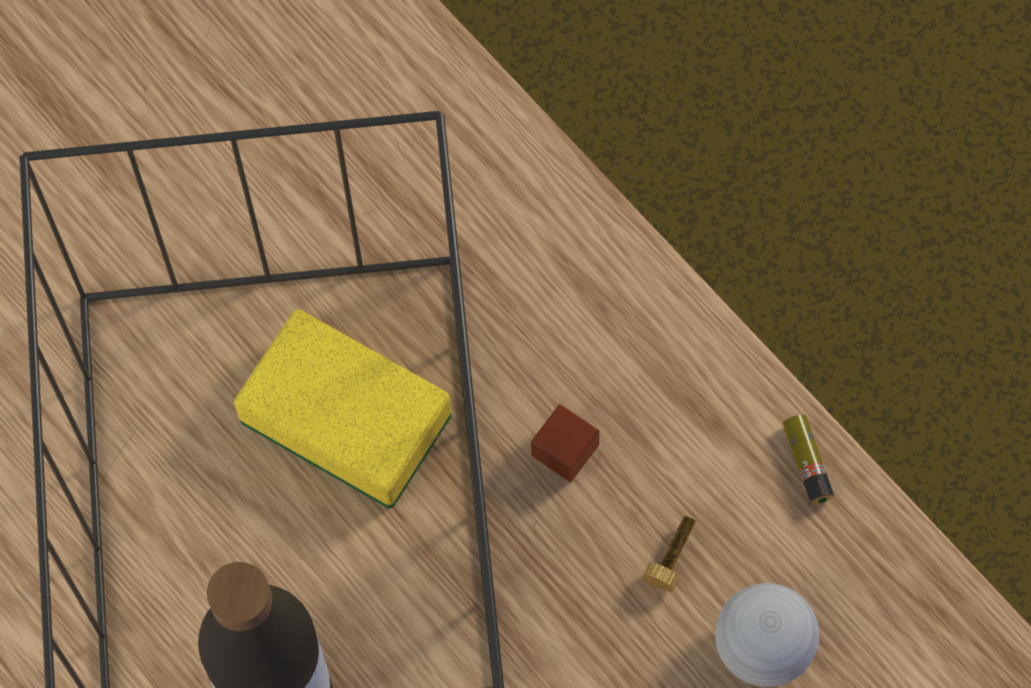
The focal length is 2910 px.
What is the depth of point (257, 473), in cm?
166.1
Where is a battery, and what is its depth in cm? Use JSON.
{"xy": [808, 459], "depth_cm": 164.5}
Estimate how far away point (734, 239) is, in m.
2.71
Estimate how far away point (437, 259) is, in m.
1.70
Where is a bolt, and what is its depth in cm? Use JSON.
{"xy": [664, 570], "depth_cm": 161.8}
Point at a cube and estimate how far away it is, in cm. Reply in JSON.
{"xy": [565, 443], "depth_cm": 163.6}
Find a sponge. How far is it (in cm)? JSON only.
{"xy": [343, 408], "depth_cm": 163.7}
